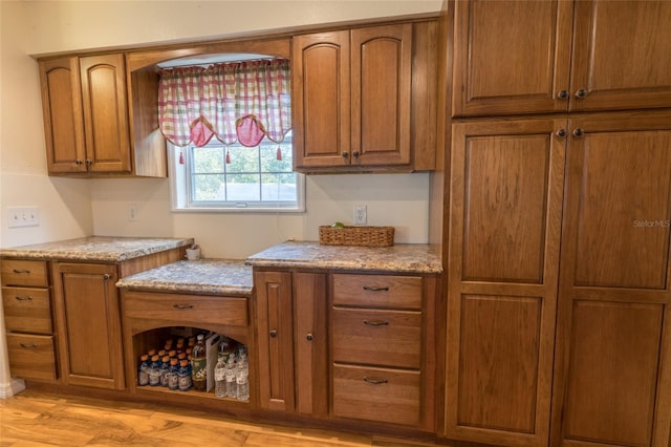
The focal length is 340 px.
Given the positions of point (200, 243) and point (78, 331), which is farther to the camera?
point (200, 243)

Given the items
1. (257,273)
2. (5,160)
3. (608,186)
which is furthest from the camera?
(5,160)

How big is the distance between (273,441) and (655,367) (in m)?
1.76

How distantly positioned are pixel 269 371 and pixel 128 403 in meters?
1.01

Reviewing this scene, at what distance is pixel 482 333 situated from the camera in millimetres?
1497

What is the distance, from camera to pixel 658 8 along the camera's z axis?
1.25m

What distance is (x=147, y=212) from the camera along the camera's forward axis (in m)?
2.52

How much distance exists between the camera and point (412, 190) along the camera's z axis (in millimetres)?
2107

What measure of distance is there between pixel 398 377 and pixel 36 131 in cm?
269

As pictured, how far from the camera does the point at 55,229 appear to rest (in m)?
2.33

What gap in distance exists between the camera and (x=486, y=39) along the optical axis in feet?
4.48

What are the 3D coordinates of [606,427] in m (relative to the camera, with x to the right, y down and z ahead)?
(1.17, 0.88, 1.45)

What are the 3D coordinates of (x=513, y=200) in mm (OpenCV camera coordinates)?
(746, -95, 1413)

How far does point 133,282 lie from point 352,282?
122cm

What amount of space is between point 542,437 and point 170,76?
2.91 m

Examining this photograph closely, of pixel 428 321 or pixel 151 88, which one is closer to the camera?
pixel 428 321

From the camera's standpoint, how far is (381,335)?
1610mm

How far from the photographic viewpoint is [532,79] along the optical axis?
136 cm

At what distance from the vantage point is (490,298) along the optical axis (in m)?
1.48

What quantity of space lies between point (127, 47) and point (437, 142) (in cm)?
194

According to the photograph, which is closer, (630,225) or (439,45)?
(630,225)

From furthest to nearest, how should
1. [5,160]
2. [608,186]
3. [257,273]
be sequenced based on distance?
[5,160] → [257,273] → [608,186]

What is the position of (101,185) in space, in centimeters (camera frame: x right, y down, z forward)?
(-180, -29, 258)
